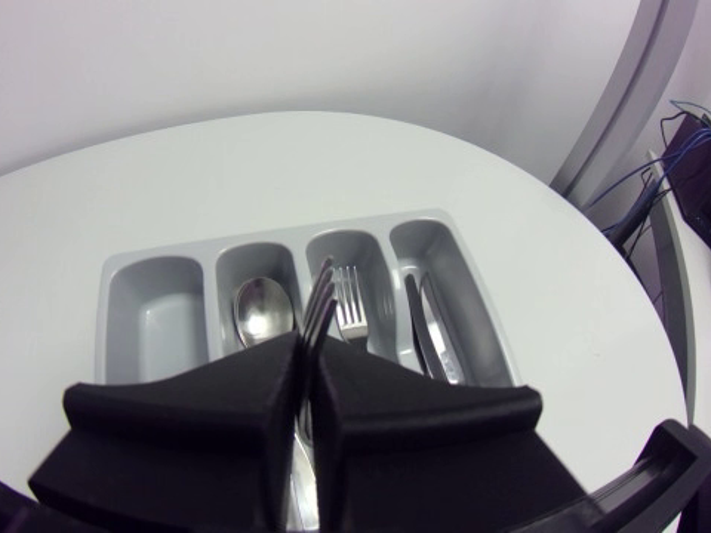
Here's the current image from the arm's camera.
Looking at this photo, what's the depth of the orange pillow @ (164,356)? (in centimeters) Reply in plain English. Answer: I don't see any orange pillow in this image.
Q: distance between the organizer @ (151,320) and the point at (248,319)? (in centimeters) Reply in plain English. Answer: Best guess: 9.2 cm.
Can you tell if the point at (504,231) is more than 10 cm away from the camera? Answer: Yes.
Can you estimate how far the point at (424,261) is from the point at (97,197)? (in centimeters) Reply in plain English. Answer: Approximately 37.2 cm.
